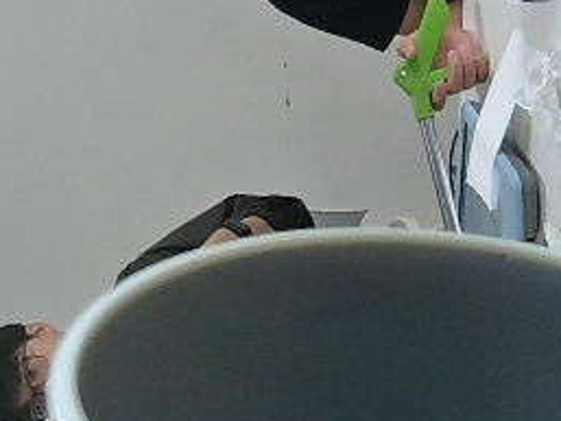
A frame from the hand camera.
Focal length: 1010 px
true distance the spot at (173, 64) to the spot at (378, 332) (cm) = 247.7
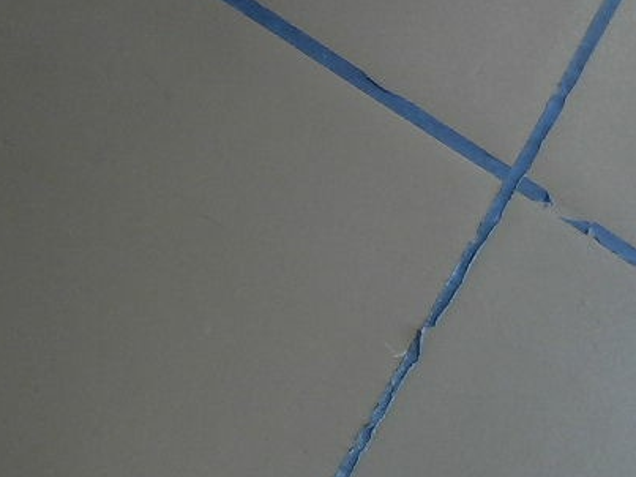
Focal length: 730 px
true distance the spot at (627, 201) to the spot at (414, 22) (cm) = 17.2
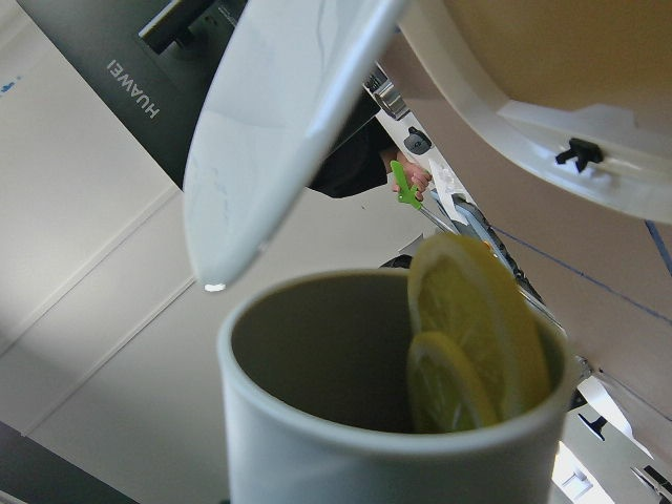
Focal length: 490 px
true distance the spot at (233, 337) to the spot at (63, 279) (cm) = 281.2
